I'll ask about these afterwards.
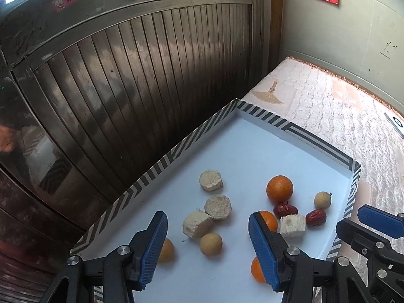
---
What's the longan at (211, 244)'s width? 2.4cm
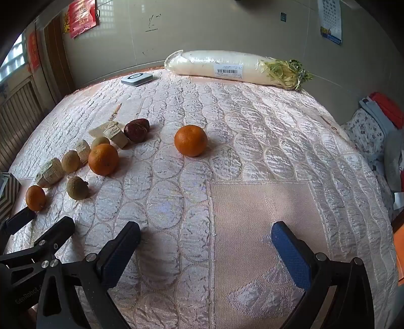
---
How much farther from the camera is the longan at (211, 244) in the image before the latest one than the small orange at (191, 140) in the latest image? 2.9cm
